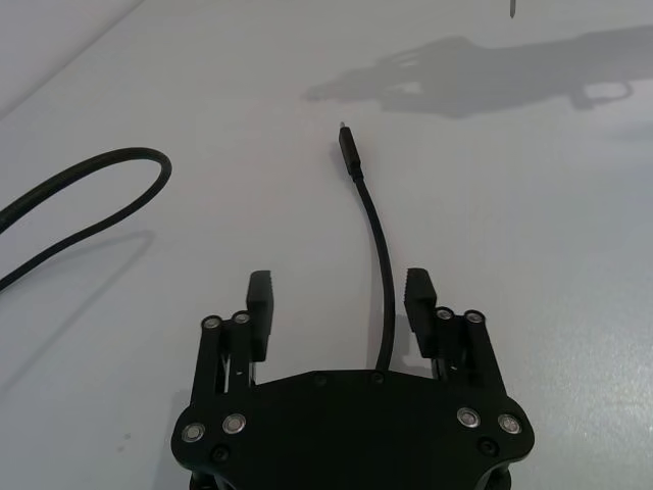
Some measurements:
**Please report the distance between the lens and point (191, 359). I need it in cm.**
about 17.7cm

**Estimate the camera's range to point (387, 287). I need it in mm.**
about 184mm

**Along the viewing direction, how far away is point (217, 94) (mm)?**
about 307mm

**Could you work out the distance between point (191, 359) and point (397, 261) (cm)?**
about 10.5cm

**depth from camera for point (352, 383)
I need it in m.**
about 0.107m

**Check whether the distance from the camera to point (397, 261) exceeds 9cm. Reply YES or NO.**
YES

